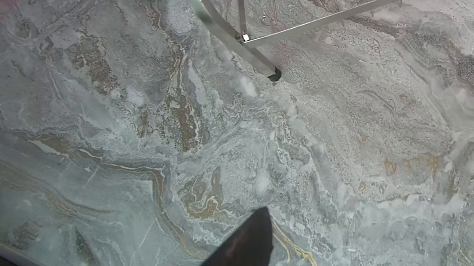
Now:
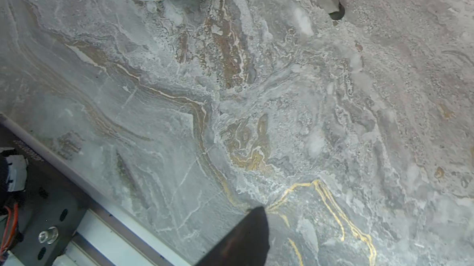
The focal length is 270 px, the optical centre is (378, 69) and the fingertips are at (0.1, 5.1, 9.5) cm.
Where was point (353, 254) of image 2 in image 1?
out of view
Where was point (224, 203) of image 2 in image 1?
[181, 254]
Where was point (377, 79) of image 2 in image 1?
[309, 121]
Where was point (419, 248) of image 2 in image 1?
[352, 252]
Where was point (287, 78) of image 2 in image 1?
[236, 134]
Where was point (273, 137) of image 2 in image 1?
[225, 185]
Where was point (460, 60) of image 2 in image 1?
[370, 96]
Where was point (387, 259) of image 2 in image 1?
out of view
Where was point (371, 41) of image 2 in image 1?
[303, 92]
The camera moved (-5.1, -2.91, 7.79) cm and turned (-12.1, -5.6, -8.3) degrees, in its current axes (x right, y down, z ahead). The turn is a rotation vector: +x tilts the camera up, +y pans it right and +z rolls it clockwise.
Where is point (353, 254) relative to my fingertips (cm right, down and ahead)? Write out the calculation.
In image 1: out of view, so can't triangulate
Depth by eye ≈ 22.1 cm
Right of the camera ≈ -2.1 cm
Down from the camera ≈ 14.2 cm
Offset = (right, down, depth) - fingertips = (-2.1, 14.2, 22.1) - (0.1, 5.1, 9.5) = (-2.2, 9.1, 12.6) cm
Between the fingers? no
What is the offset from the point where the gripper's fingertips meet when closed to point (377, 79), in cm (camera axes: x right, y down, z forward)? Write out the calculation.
In image 1: (309, 121)
Lens distortion: small
Without the rotation = (309, 121) rotated by (12.1, 5.6, 8.3) degrees = (335, 55)
Disparity in x = 335 - 377 = -42 px
Pixels from centre = 335 - 378 = -43 px
Depth = (focal length * move right - pixels from centre * move ahead) / disparity = (270 * (-5.1) - (-43) * 7.79) / (-42) = (-1377 - (-334.97)) / (-42) = -1042.03 / (-42) = 24.8 cm
Right of the camera = (x - centre x) * depth / focal length = (377 - 378) * 24.8 / 270 = -0.1 cm
Down from the camera = (y - centre y) * depth / focal length = (79 - 69) * 24.8 / 270 = 0.9 cm
Offset = (right, down, depth) - fingertips = (-0.1, 0.9, 24.8) - (0.1, 5.1, 9.5) = (-0.2, -4.2, 15.3) cm
Between the fingers? no
